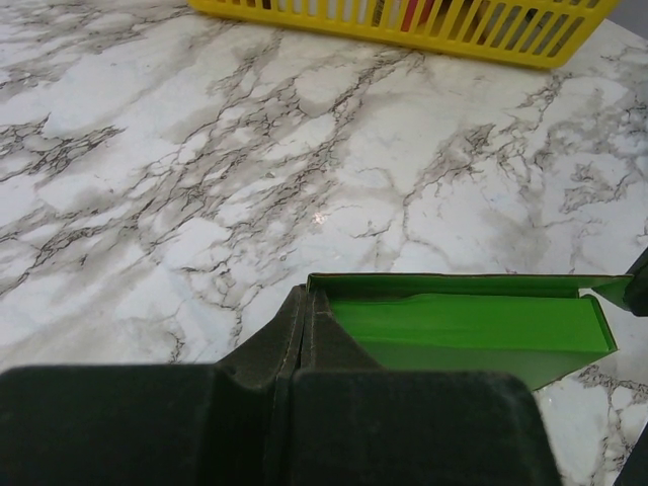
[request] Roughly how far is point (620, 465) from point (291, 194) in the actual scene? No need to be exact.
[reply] 250 millimetres
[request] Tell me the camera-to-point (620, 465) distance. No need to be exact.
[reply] 212 millimetres
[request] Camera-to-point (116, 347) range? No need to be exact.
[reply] 213 millimetres
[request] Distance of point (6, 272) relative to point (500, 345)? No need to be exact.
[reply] 266 millimetres
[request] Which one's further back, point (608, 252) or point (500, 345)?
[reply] Point (608, 252)
